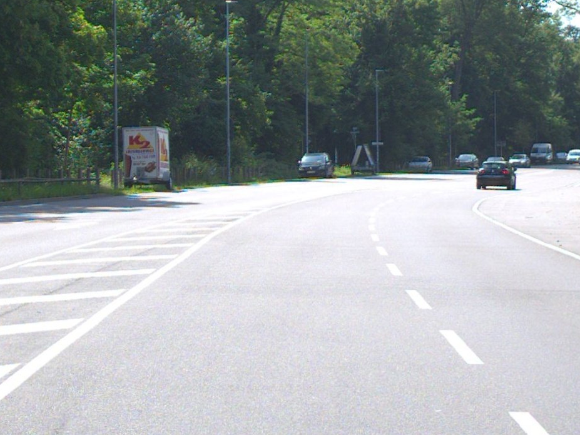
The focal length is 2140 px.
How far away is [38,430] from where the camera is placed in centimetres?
1168

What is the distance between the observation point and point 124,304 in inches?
830

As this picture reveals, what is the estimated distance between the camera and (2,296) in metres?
21.6

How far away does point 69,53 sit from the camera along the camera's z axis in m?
73.9

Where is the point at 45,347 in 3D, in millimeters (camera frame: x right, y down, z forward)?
(-1875, 988, 16468)

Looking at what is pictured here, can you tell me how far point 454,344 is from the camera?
17.4 metres

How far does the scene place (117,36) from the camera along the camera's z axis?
249 feet

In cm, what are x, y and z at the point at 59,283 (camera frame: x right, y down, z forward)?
(-261, 74, 2428)

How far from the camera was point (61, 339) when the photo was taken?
56.1 ft

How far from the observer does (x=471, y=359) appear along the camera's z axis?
1630cm

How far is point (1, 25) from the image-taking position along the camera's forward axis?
70.8m

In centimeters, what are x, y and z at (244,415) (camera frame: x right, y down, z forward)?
(-27, 115, 1250)
